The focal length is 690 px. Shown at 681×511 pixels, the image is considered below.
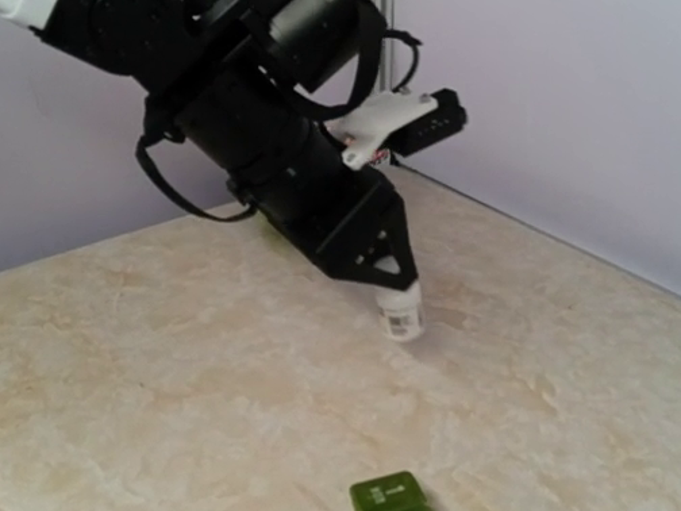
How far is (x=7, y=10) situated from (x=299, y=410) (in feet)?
1.078

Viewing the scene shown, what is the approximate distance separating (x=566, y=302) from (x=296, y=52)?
1.250 ft

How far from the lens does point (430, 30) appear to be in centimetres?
83.3

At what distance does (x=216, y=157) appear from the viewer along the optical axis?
0.381m

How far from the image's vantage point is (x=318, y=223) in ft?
1.350

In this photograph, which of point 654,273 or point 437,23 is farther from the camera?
point 437,23

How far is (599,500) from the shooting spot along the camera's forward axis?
41.3cm

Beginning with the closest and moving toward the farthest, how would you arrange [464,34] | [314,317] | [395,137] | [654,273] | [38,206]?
[395,137], [314,317], [654,273], [38,206], [464,34]

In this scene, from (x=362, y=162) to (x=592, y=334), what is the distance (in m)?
0.282

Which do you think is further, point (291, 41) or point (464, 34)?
point (464, 34)

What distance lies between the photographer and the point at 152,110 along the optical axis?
0.365 metres

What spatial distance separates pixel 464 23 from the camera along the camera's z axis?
78.6cm

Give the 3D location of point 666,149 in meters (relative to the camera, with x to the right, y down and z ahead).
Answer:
(0.314, -0.101, 0.623)

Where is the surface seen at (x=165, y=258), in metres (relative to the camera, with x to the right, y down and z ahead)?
(-0.179, 0.004, 0.695)

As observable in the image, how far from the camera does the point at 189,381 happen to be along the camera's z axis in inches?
20.60

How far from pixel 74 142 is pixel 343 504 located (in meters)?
0.504

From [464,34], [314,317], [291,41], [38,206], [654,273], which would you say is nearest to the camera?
[291,41]

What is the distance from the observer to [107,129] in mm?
737

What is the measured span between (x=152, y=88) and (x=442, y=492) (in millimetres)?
298

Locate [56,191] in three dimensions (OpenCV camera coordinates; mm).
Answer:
(-315, -70, 726)

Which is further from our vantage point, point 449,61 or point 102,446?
point 449,61

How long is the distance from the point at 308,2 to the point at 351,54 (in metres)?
0.039

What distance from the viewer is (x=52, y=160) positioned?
2.329 feet
